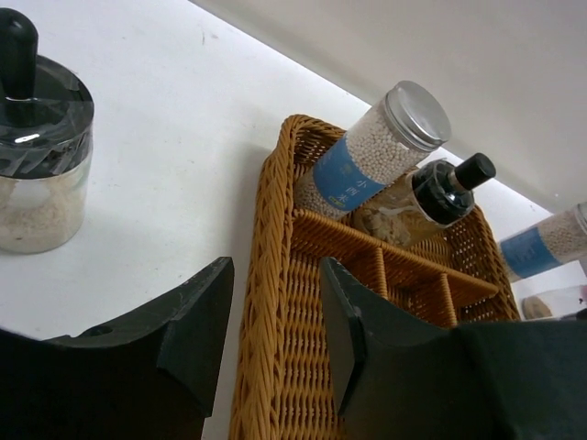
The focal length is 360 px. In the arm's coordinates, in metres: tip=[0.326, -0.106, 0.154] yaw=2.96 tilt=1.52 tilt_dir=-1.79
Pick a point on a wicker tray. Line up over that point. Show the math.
Wicker tray: at (290, 398)
Spot straight below the gripper: (175, 351)
Gap right in the picture ~ 0.088 m
Gap up in the picture ~ -0.024 m
Picture right, in the arm's axes = (cos(yaw), sin(yaw)) = (cos(2.96), sin(2.96)) = (-0.984, 0.181)
Picture up, in the arm's axes = (-sin(yaw), cos(yaw)) = (-0.181, -0.984)
Move = gap right * picture right + gap up * picture up = 0.088 * (-0.984, 0.181) + (-0.024) * (-0.181, -0.984) = (-0.082, 0.040) m
Target = tip + move = (0.326, -0.106) + (-0.082, 0.040) = (0.244, -0.066) m
Distance to move = sqrt((-0.082)**2 + 0.040**2) = 0.091 m
Already lined up (within 0.02 m)? 0.091 >= 0.02, so no
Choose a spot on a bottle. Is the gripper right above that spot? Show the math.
Bottle: at (431, 197)
Spot straight below the gripper: (175, 351)
Gap right in the picture ~ 0.170 m
Gap up in the picture ~ 0.128 m
Picture right, in the arm's axes = (cos(yaw), sin(yaw)) = (cos(2.96), sin(2.96)) = (-0.984, 0.181)
Picture up, in the arm's axes = (-sin(yaw), cos(yaw)) = (-0.181, -0.984)
Move = gap right * picture right + gap up * picture up = 0.170 * (-0.984, 0.181) + 0.128 * (-0.181, -0.984) = (-0.190, -0.095) m
Target = tip + move = (0.326, -0.106) + (-0.190, -0.095) = (0.136, -0.201) m
Distance to move = sqrt((-0.190)**2 + (-0.095)**2) = 0.212 m
Lined up (within 0.02 m)? 0.212 >= 0.02, so no
